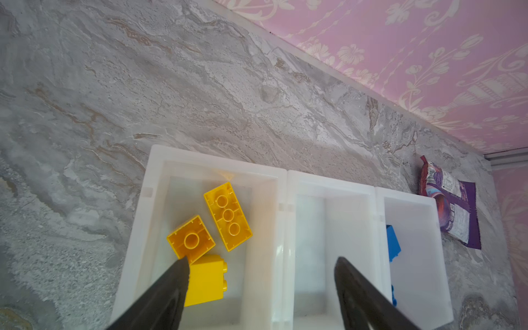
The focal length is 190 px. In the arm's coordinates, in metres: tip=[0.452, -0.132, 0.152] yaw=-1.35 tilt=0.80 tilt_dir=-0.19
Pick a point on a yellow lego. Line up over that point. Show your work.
Yellow lego: pixel (220, 198)
Going straight down, the gripper lands at: (214, 237)
Error right in the picture ≈ 0.002 m
Error up in the picture ≈ 0.041 m
Picture right, in the arm's axes = (cos(yaw), sin(yaw)) = (cos(-1.35), sin(-1.35)) = (0.219, -0.976)
Picture up, in the arm's axes = (-sin(yaw), cos(yaw)) = (0.976, 0.219)
Move = error right · picture right + error up · picture up = 0.002 · (0.219, -0.976) + 0.041 · (0.976, 0.219) = (0.040, 0.007) m
New position = tip + move = (0.452, -0.132) + (0.040, 0.007) = (0.492, -0.125) m
Length of the move = √(0.040² + 0.007²) = 0.041 m
Lined up already (within 0.02 m)? 0.041 ≥ 0.02, so no
